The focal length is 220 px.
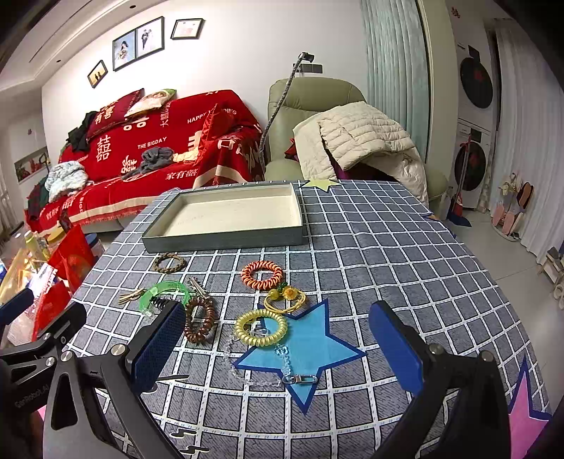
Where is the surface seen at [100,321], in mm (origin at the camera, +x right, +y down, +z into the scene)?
(-259, 118, 225)

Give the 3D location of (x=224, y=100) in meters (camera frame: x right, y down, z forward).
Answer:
(-0.412, -1.111, 1.422)

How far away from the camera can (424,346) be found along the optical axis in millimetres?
61

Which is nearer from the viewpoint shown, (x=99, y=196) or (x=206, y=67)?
(x=99, y=196)

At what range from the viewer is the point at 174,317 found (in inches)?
3.66

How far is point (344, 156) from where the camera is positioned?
0.72 meters

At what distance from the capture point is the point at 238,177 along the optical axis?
3.490 ft

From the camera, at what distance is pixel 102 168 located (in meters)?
1.52

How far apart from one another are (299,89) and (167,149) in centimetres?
104.7

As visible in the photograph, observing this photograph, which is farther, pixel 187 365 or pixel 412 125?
pixel 412 125

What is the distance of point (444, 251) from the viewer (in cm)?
30.9

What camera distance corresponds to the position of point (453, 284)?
9.68 inches

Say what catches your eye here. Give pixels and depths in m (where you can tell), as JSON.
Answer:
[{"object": "grey tray", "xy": [225, 240], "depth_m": 0.344}, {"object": "clear bead chain", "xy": [278, 367]}, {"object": "brown coil tie", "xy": [200, 320]}, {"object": "yellow coil tie", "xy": [261, 327]}, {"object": "orange coil tie", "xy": [261, 274]}, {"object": "yellow flower tie", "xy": [287, 295]}]

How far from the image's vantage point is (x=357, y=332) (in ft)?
0.70

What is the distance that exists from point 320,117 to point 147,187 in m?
1.05

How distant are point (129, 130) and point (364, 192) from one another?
2.01m

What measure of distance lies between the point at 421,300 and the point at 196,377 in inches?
11.27
